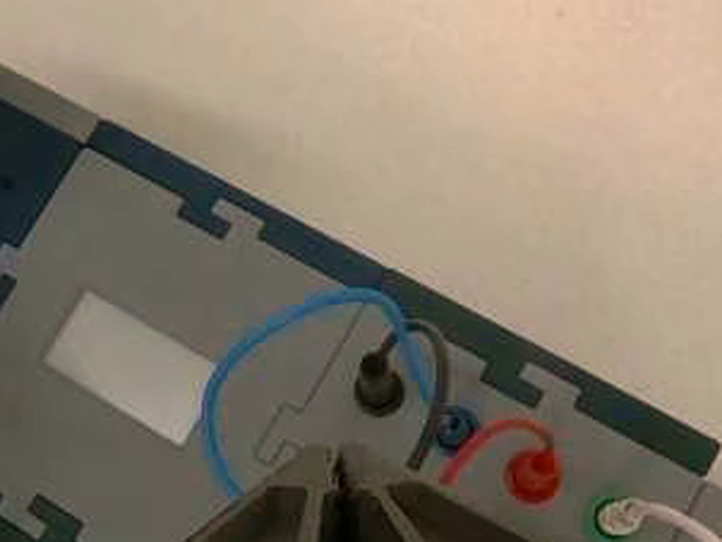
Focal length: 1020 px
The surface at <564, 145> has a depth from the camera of 388 mm.
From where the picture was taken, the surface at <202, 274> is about 293 mm away.
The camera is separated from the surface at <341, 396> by 279 mm.
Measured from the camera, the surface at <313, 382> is 281 mm away.
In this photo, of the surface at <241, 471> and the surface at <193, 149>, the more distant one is the surface at <193, 149>.
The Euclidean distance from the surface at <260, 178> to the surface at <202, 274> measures 107 mm.
